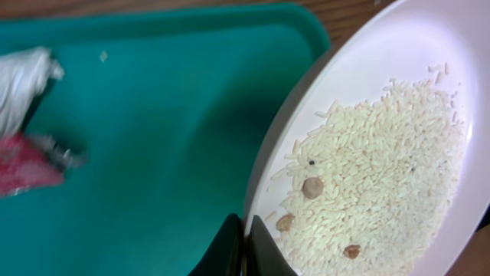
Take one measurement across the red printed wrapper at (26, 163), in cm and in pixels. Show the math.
Physical size ~ 3.9 cm
Endpoints: (19, 134), (32, 187)
Size in the image = sqrt((32 - 19)**2 + (187 - 134)**2) = 55 px
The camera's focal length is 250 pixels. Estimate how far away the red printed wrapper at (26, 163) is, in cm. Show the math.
Distance from the camera = focal length * physical size / size in the image = 250 * 3.9 / 55 = 17.7 cm
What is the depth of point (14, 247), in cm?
19.3
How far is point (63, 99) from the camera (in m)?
0.194
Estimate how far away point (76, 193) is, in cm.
20.3
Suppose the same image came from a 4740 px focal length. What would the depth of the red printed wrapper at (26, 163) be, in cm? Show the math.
Distance from the camera = focal length * physical size / size in the image = 4740 * 3.9 / 55 = 336.1 cm
